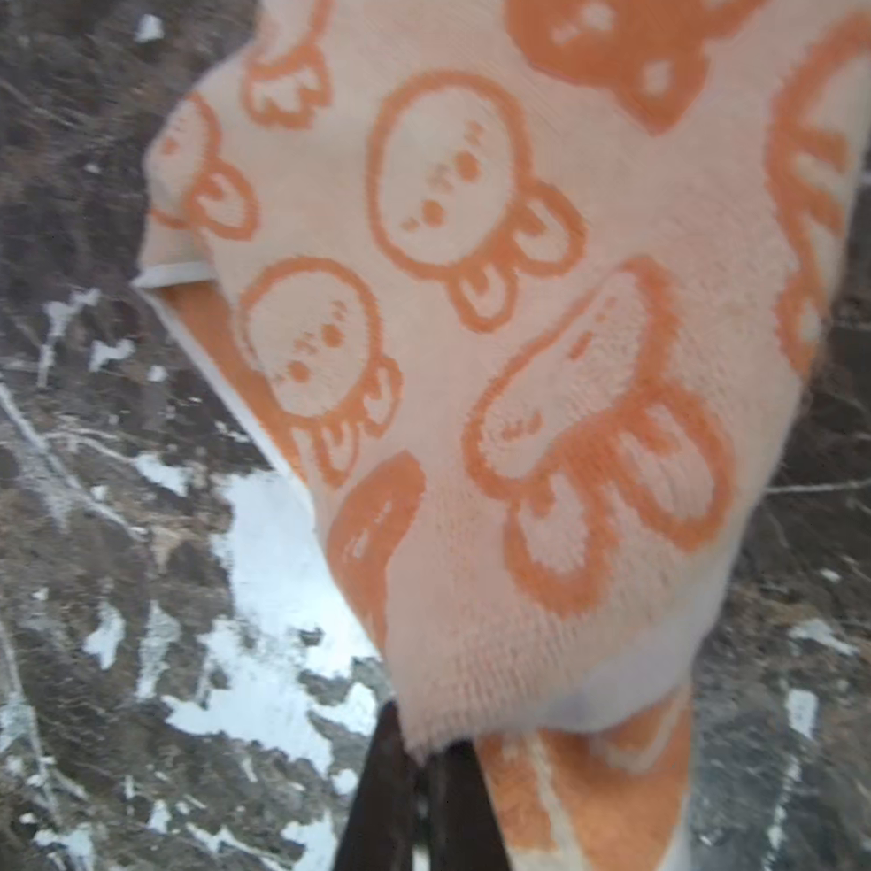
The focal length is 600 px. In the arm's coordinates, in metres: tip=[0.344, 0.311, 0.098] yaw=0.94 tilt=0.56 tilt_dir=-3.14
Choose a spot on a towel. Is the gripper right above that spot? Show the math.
Towel: at (500, 191)
Going straight down, the gripper lands at: (514, 568)
Offset right in the image ≈ 0.001 m
Offset up in the image ≈ 0.096 m
Image right, in the arm's axes = (cos(yaw), sin(yaw)) = (cos(0.94), sin(0.94)) = (0.590, 0.808)
Image up, in the arm's axes = (-sin(yaw), cos(yaw)) = (-0.808, 0.590)
Move = offset right * image right + offset up * image up = 0.001 * (0.590, 0.808) + 0.096 * (-0.808, 0.590) = (-0.077, 0.057) m
Target = tip + move = (0.344, 0.311) + (-0.077, 0.057) = (0.267, 0.368) m
Distance to move = sqrt((-0.077)^2 + 0.057^2) = 0.096 m
Lined up (within 0.02 m)? 0.096 >= 0.02, so no
